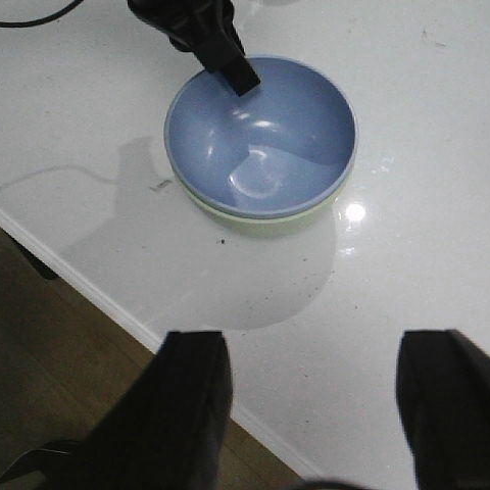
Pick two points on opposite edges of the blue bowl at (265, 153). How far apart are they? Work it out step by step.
Actual size ≈ 13.2 cm
Opposite edges: (165, 138), (355, 138)
Size in the image = 355 − 165 = 190 px
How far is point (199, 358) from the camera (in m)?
0.098
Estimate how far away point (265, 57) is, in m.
0.375
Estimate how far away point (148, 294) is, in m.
0.365
